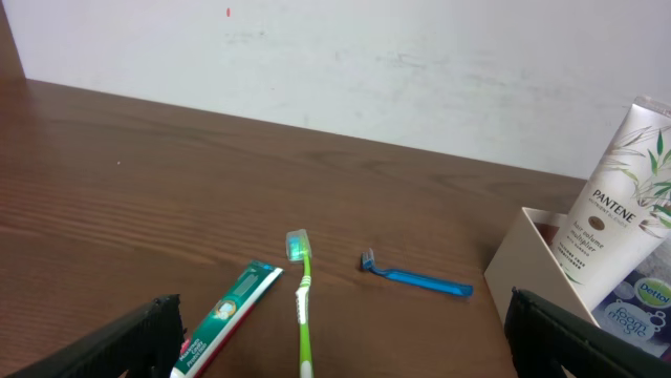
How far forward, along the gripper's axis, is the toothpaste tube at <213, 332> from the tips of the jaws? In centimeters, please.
9.9
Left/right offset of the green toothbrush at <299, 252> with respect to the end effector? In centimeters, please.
left by 3.7
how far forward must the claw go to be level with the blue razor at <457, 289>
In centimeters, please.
18.3
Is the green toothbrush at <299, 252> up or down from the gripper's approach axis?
down
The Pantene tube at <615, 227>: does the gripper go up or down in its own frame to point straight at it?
down
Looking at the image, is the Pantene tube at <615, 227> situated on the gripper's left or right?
right
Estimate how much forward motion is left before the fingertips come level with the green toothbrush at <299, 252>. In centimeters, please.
20.0
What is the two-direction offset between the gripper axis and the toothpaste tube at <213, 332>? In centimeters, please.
left by 8.7, then down by 12.3
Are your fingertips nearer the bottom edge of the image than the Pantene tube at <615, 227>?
yes
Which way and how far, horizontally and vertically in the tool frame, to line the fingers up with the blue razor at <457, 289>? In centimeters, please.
right by 11.6, then down by 15.9
